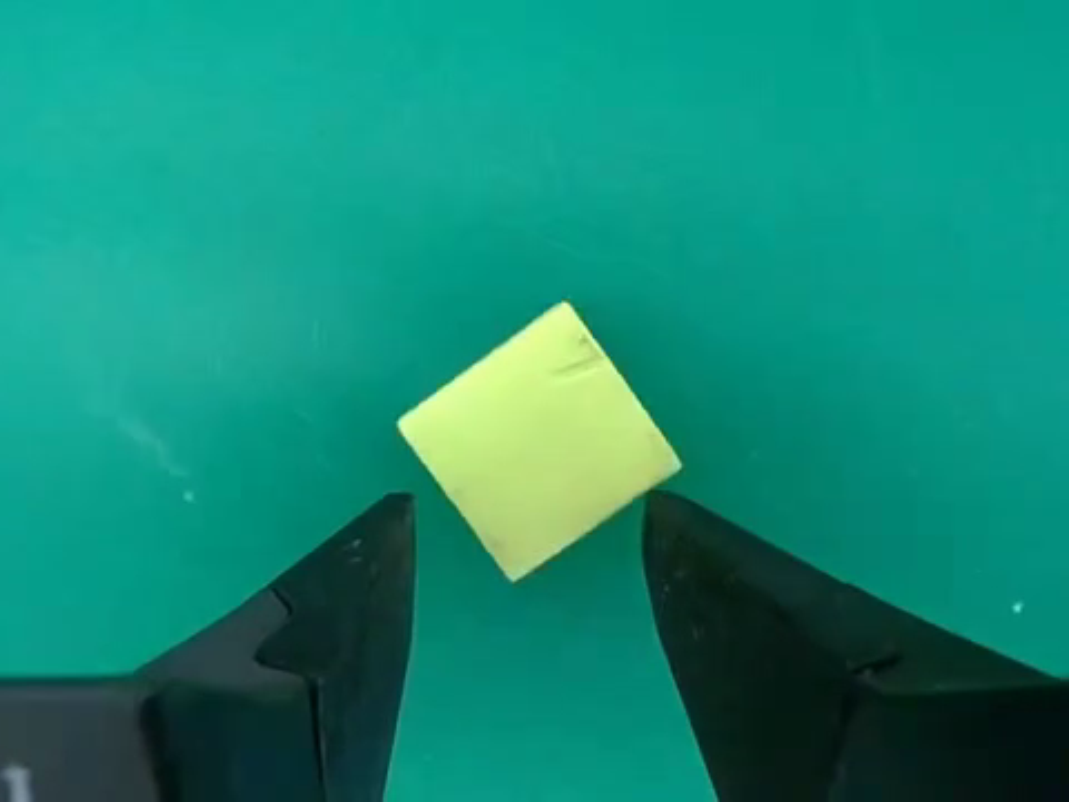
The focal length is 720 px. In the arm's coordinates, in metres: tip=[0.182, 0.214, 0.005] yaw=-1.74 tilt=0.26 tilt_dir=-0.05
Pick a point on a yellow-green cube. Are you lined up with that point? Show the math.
Yellow-green cube: at (537, 437)
Spot straight below the gripper: (526, 534)
Gap right in the picture ≈ 0.002 m
Gap up in the picture ≈ 0.014 m
Picture right, in the arm's axes = (cos(yaw), sin(yaw)) = (cos(-1.74), sin(-1.74)) = (-0.168, -0.986)
Picture up, in the arm's axes = (-sin(yaw), cos(yaw)) = (0.986, -0.168)
Move = gap right * picture right + gap up * picture up = 0.002 * (-0.168, -0.986) + 0.014 * (0.986, -0.168) = (0.013, -0.004) m
Target = tip + move = (0.182, 0.214) + (0.013, -0.004) = (0.195, 0.210) m
Length of the move = sqrt(0.013^2 + (-0.004)^2) = 0.014 m
Lined up (within 0.02 m)? 0.014 < 0.02, so yes
